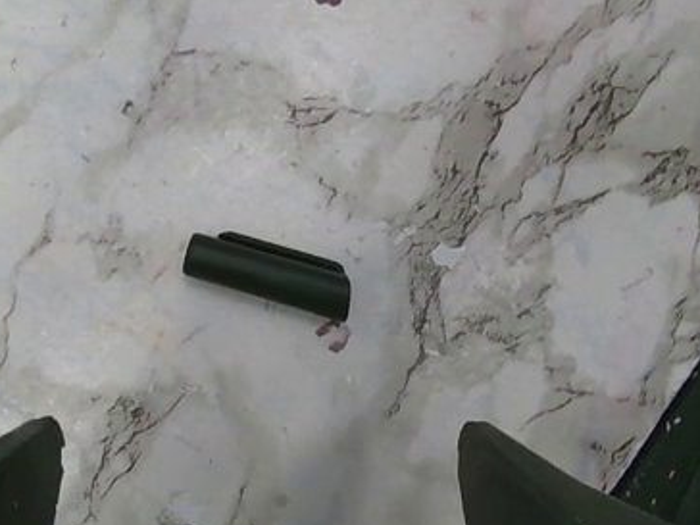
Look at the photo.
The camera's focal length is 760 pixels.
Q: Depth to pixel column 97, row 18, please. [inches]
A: Approximately 7.7 in
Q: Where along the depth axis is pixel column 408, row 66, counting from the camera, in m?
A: Approximately 0.206 m
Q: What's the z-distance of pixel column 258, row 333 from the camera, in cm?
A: Approximately 18.9 cm
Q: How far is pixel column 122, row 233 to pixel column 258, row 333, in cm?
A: Approximately 4.2 cm
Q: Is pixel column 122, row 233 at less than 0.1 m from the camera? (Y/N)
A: N
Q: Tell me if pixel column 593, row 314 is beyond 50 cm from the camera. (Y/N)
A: N
